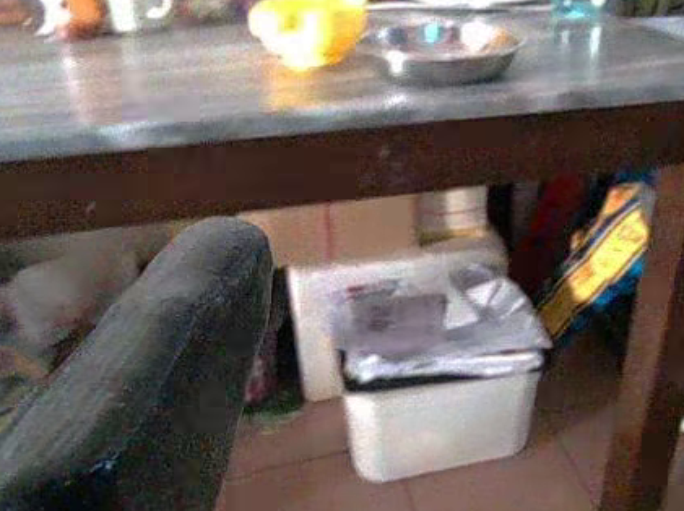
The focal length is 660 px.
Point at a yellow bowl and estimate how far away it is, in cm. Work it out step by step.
Location: (309, 30)
Opposite edges: (254, 35), (365, 28)
Span in pixels = √((365 − 254)² + (35 − 28)²) = 111 px
Real span ≈ 10.6 cm
Distance = focal length × real span / span in pixels = 660 × 10.6 / 111 = 63.0 cm
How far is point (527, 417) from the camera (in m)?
1.100
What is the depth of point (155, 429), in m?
0.063
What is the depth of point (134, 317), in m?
0.072
